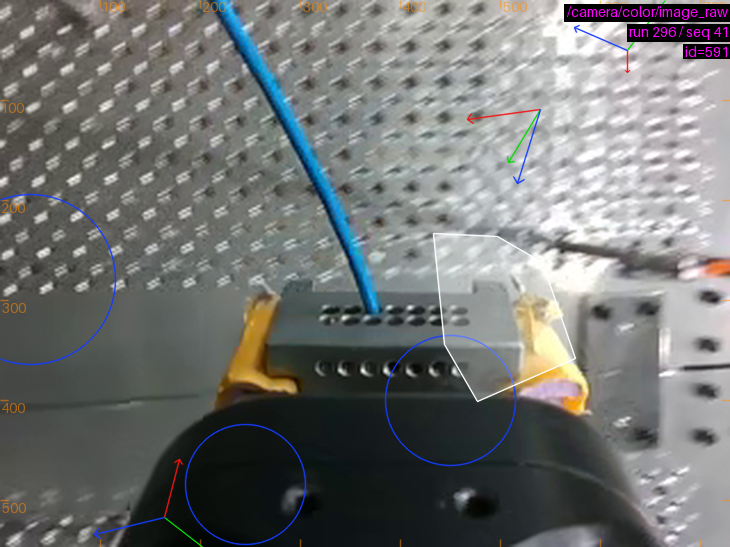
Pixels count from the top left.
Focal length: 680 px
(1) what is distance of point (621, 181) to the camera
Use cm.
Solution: 40.9 cm
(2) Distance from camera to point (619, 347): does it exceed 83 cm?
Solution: no
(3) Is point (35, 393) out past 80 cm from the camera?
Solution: no
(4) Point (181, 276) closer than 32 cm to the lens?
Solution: no
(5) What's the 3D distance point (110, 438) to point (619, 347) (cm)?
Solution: 31.4 cm
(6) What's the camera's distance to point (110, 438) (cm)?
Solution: 41.5 cm
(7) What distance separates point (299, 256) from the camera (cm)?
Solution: 40.6 cm
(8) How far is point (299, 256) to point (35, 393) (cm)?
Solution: 17.4 cm
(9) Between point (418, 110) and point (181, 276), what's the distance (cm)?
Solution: 16.9 cm
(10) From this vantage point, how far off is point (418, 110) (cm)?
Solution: 39.8 cm
